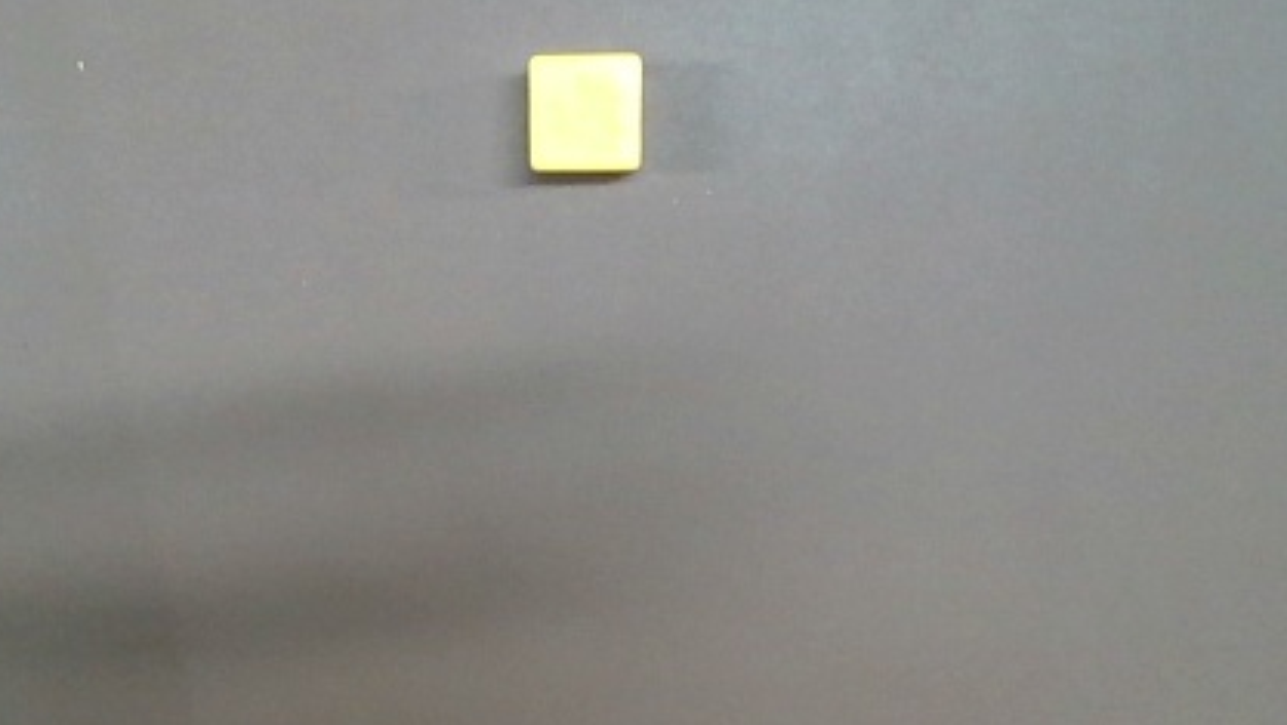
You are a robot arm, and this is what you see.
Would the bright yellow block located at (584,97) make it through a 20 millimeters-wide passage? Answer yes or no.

No

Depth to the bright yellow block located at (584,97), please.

0.533 meters.

